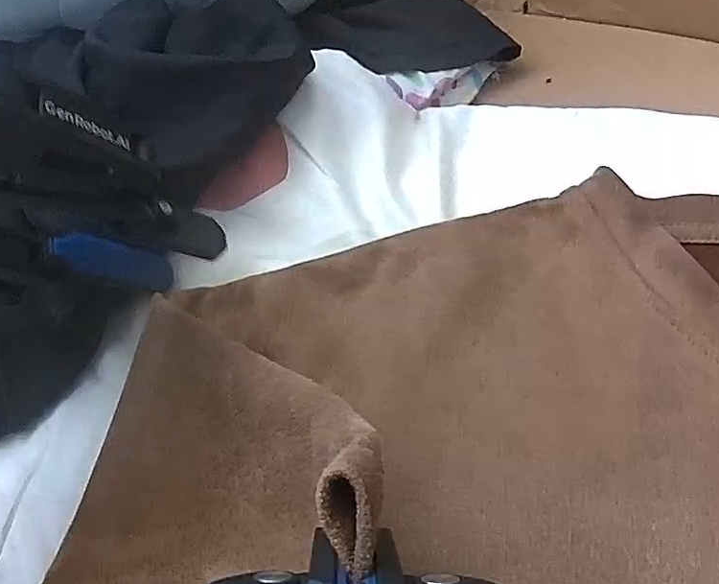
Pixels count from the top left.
In the real scene, the surface at (1, 29) and the surface at (381, 286) are separated by 11.5 inches, point to point.
The image puts the surface at (292, 315) at a depth of 11.1 inches.
In the real scene, the surface at (573, 325) and the surface at (415, 315) are separated by 2.3 inches, point to point.
Out of the surface at (373, 147) and the surface at (484, 54), the one further from the camera is the surface at (484, 54).
The camera sees the surface at (573, 325) at a depth of 9.5 inches.
Relative to the camera, the surface at (1, 29) sits at a depth of 14.8 inches.
